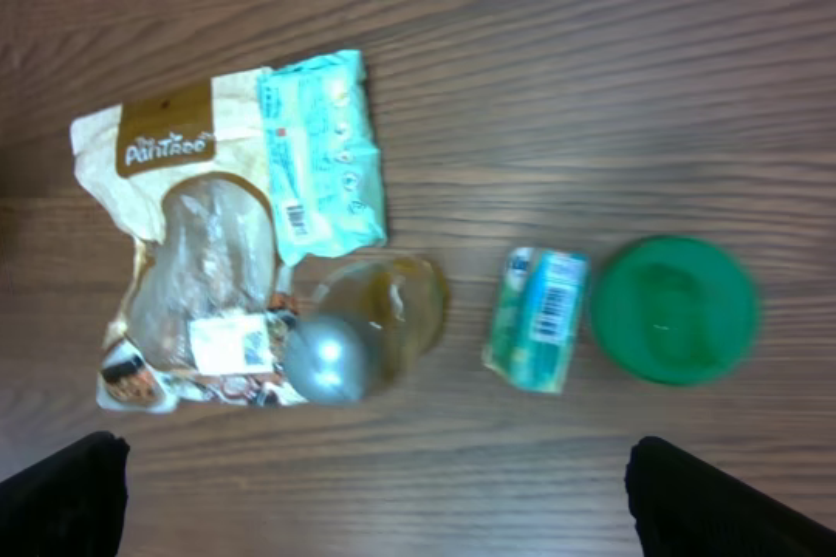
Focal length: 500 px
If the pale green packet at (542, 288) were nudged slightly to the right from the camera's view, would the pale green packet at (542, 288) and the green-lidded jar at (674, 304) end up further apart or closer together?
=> closer together
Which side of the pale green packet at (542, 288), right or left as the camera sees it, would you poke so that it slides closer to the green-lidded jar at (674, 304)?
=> left
